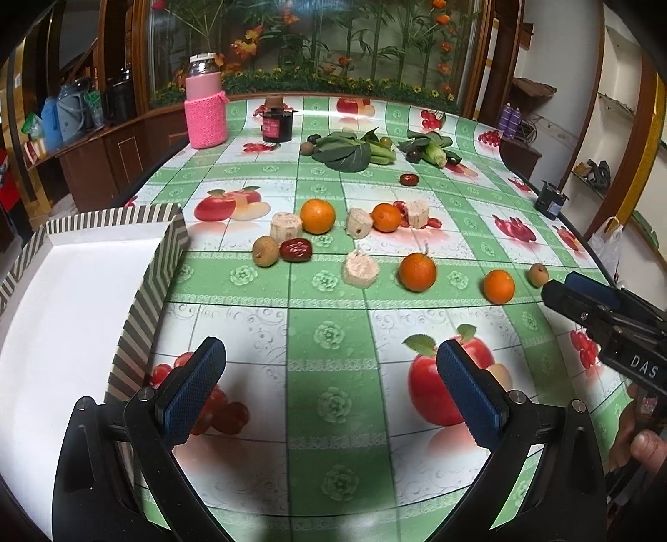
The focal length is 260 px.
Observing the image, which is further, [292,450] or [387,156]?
[387,156]

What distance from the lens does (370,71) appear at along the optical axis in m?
1.027

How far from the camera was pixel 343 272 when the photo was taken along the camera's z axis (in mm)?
208

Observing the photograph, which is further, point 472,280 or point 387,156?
point 387,156

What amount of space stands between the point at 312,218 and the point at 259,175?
0.152 m

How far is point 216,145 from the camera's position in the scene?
0.414 meters

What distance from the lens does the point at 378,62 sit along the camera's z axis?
3.281ft

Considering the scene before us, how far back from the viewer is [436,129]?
53.9 cm

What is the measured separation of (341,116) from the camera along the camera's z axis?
52.1cm

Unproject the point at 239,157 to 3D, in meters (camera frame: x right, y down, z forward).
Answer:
(-0.149, -0.187, 0.370)

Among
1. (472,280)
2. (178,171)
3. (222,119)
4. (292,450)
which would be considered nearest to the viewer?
(292,450)

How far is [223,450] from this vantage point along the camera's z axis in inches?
4.35

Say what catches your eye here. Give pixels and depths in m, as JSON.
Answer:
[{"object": "small brown fruit", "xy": [265, 251], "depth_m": 0.200}, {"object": "red date", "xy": [295, 250], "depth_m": 0.208}, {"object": "striped box", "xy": [138, 300], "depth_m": 0.124}, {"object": "dark jar", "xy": [277, 123], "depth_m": 0.399}, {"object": "pink-sleeved bottle", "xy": [206, 112], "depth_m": 0.350}]

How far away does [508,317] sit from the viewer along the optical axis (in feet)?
0.639

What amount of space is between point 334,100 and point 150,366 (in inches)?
23.81

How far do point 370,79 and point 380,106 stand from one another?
2.674 feet

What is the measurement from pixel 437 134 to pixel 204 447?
0.595 metres

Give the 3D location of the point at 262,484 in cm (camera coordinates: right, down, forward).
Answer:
(-3.7, 11.5, 10.1)
